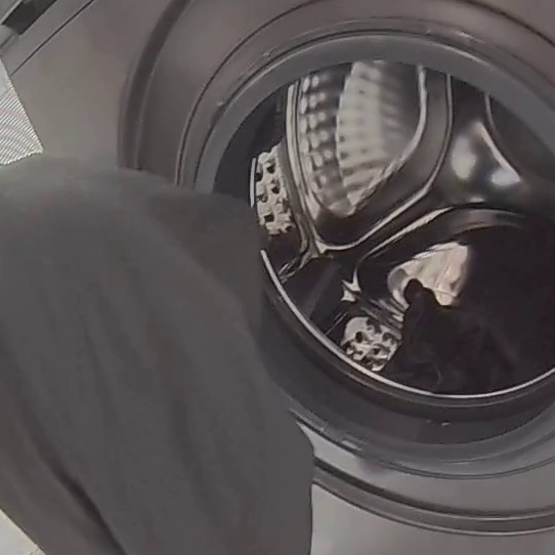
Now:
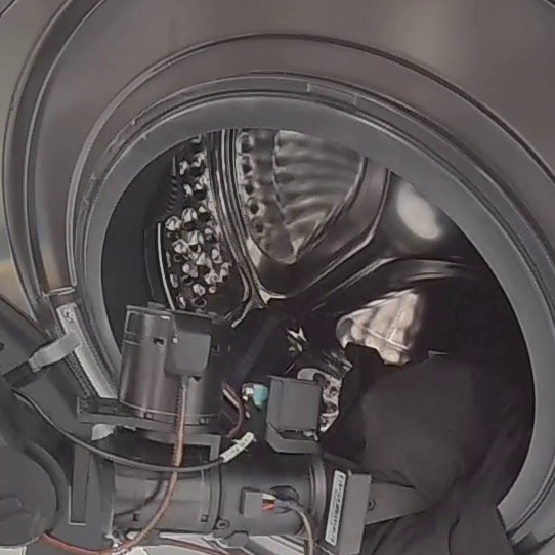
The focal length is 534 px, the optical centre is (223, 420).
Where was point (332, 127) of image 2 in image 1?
[443, 60]
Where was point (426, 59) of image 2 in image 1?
[520, 12]
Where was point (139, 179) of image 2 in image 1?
[259, 108]
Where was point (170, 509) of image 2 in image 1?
moved
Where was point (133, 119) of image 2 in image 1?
[263, 52]
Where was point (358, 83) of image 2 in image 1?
[466, 28]
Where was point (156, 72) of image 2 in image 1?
[290, 13]
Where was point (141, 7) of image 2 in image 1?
out of view
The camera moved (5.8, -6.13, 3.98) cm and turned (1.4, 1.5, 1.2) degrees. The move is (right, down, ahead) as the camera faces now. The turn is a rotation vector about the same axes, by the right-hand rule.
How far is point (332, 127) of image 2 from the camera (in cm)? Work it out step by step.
In image 1: (443, 60)
Lens distortion: too large to triangulate
Depth ≈ 19.2 cm
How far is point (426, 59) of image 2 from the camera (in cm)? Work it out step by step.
In image 1: (520, 12)
Lens distortion: too large to triangulate
Depth ≈ 15.8 cm
